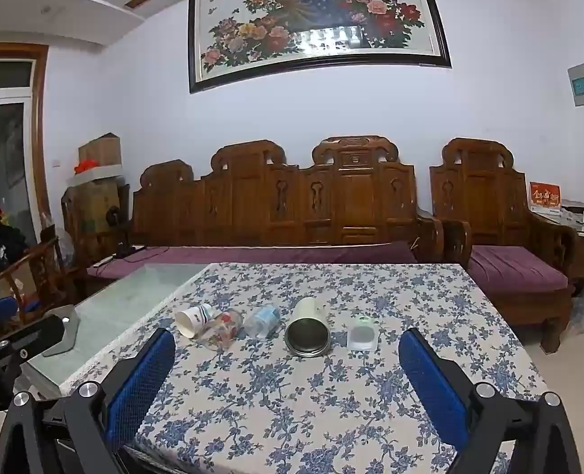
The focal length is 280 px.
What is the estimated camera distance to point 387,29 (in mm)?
1354

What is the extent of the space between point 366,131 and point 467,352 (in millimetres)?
1450

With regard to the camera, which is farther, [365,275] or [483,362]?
[365,275]

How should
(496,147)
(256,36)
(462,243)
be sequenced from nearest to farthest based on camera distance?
(462,243) < (496,147) < (256,36)

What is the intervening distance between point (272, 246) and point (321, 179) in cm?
51.6

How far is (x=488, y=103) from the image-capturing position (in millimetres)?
1307

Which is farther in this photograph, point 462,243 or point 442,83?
point 442,83

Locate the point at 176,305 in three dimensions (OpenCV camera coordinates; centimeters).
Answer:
(-35.7, 20.6, 78.0)

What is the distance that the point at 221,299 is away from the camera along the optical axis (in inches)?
31.89

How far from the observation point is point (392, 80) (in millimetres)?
1465

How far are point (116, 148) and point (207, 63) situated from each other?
1.114 metres

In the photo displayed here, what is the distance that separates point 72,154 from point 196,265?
2.016 meters

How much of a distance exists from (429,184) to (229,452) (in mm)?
1697

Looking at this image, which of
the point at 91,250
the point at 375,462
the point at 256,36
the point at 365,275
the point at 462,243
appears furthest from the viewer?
the point at 91,250

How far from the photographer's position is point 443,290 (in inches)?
28.75

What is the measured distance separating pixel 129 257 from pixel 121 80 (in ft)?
5.545

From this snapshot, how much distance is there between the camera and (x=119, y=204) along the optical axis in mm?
2041

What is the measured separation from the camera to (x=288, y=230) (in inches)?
68.04

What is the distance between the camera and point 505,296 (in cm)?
88.2

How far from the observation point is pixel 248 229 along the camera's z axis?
1802mm

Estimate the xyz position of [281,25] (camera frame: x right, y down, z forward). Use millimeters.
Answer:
(-65, -1485, 1512)

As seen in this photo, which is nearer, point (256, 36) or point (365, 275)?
point (365, 275)

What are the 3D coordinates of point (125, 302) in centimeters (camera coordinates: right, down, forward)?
(-58.2, 22.0, 81.7)
